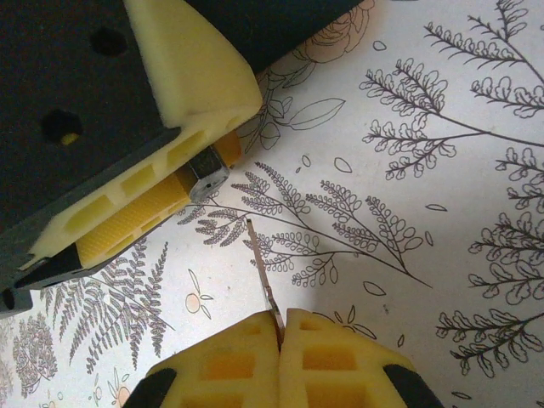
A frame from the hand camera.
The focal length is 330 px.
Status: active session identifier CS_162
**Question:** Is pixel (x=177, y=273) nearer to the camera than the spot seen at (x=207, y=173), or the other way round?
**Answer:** The spot seen at (x=207, y=173) is nearer the lens.

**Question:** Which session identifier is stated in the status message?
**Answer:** CS_162

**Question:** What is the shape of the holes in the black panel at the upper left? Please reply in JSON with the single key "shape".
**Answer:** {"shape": "hexagon"}

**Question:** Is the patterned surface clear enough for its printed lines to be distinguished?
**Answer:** Yes, clear enough

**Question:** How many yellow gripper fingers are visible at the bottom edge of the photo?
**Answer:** There are two yellow gripper fingers at the bottom edge.

